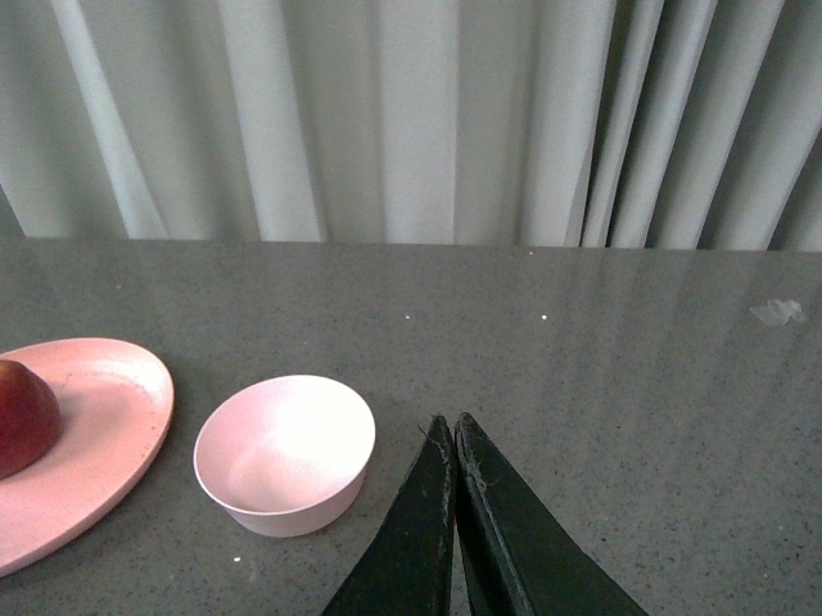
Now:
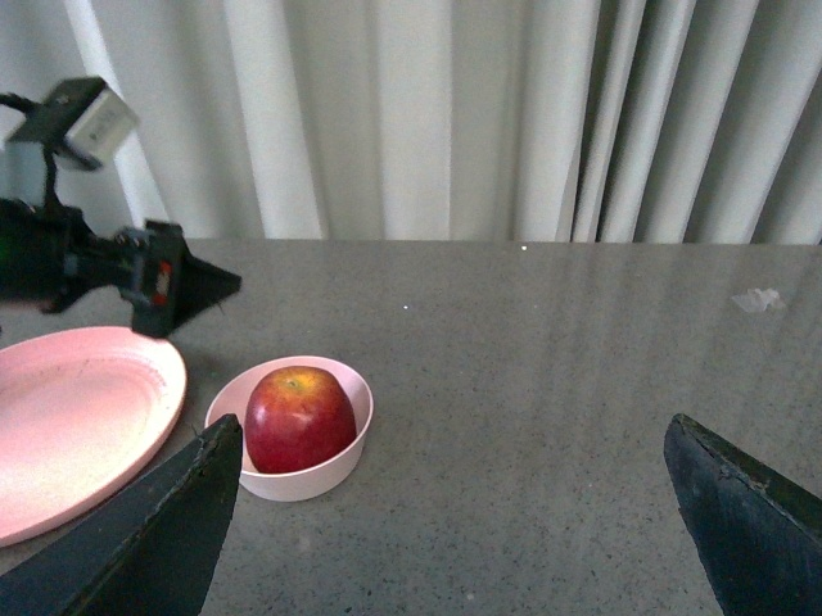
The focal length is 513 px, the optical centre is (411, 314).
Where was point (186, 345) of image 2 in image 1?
[176, 357]
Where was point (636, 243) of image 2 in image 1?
[648, 248]
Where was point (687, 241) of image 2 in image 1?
[702, 247]
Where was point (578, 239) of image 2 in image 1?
[588, 244]
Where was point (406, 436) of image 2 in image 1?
[408, 462]
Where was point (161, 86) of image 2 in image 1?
[151, 81]
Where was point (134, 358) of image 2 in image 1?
[118, 373]
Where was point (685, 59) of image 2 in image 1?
[705, 56]
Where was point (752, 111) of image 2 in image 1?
[774, 111]
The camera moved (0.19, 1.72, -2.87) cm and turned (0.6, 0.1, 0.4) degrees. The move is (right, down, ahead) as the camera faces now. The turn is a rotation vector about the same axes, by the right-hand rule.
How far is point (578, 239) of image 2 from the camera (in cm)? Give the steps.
Match in image 1: (588, 244)
Lens distortion: small
Corrected for the turn = (588, 244) rotated by (-0.6, -0.1, -0.4) degrees = (586, 248)
Disparity in y = 248 − 239 = 9 px, too small to triangulate
Depth ≈ 72.1 cm
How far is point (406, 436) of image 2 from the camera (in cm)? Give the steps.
Match in image 1: (408, 462)
Lens distortion: small
Corrected for the turn = (408, 462) rotated by (-0.6, -0.1, -0.4) degrees = (408, 468)
Disparity in y = 468 − 436 = 32 px
Pixels from centre = 468 − 314 = 154 px
Depth = (focal length × move down − pixels from centre × move ahead) ÷ disparity = (513 × 1.72 − 154 × (-2.87)) ÷ 32 = (882.36 − (-441.98)) ÷ 32 = 1324.34 ÷ 32 = 41.4 cm
